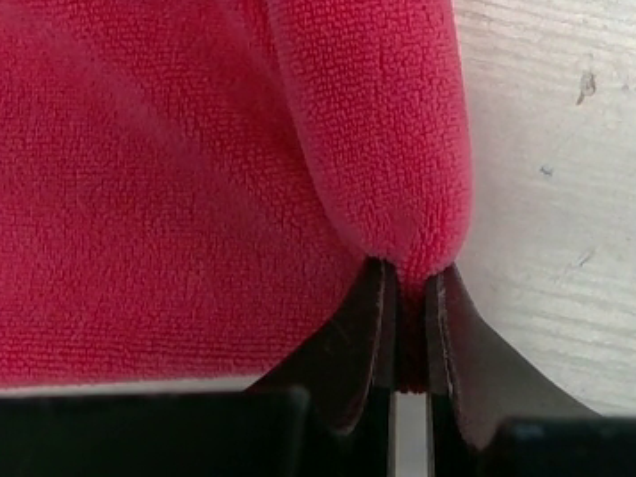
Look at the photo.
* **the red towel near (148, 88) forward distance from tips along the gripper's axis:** 3 centimeters
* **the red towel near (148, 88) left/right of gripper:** left
